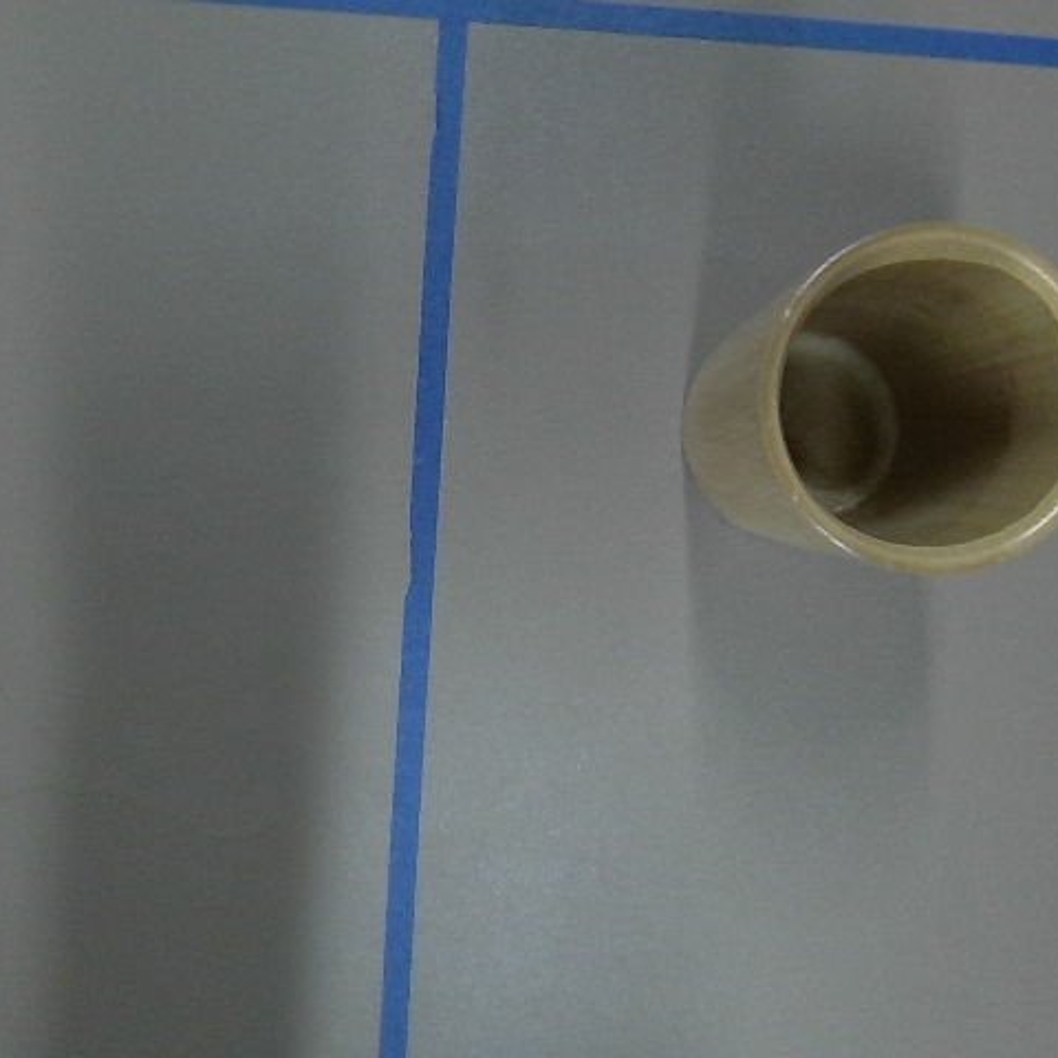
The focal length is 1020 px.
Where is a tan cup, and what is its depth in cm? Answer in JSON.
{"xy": [909, 417], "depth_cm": 34.8}
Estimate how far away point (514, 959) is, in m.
0.370
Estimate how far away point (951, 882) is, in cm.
37.4
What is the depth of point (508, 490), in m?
0.361
